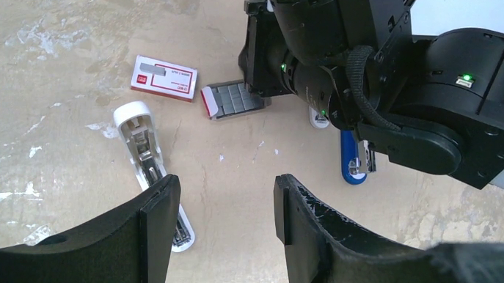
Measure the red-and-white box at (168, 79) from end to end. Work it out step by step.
Actual size ≈ 6.9 cm
Opposite edges: (133, 71), (195, 85)
Size in pixels = √((195 - 133)² + (85 - 71)²) = 64 px
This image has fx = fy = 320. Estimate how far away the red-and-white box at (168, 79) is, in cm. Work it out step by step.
Distance = focal length · actual size / size in pixels = 320 · 6.9 / 64 = 34.5 cm
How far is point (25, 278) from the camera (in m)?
0.046
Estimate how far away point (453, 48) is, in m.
0.178
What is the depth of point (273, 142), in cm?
39.6
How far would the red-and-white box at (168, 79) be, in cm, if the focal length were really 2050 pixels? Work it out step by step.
Distance = focal length · actual size / size in pixels = 2050 · 6.9 / 64 = 221.0 cm
